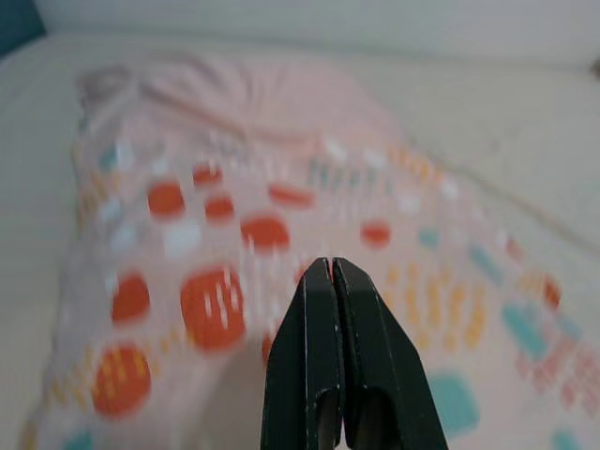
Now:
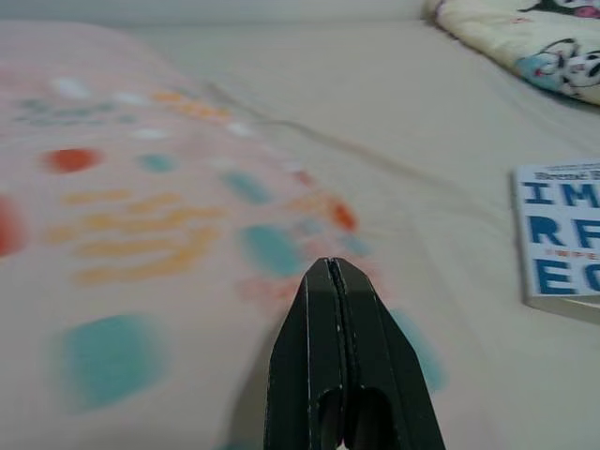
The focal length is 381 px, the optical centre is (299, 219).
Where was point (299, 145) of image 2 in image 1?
[477, 196]
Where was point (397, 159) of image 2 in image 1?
[577, 227]
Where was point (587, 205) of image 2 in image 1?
out of view
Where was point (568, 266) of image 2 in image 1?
out of view
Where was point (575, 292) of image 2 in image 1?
out of view
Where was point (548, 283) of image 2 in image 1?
out of view
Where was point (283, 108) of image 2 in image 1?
[457, 154]
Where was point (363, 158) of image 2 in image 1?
[542, 220]
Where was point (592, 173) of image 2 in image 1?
out of view
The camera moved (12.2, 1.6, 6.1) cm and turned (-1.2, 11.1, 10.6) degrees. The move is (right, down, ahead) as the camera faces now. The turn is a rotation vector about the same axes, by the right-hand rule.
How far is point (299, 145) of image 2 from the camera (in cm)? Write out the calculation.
In image 1: (477, 196)
Lens distortion: small
With the camera's turn undone = (477, 196) rotated by (1.2, -11.1, -10.6) degrees = (387, 166)
Disparity in x = 387 - 299 = 88 px
Pixels from centre = 387 - 299 = 88 px
Depth = (focal length * move right - pixels from centre * move ahead) / disparity = (381 * 12.2 - 88 * 6.1) / 88 = (4648.2 - 536.8) / 88 = 4111.4 / 88 = 46.7 cm
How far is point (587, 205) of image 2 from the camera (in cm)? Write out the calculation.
In image 1: out of view, so can't triangulate
Estimated depth: about 36.3 cm
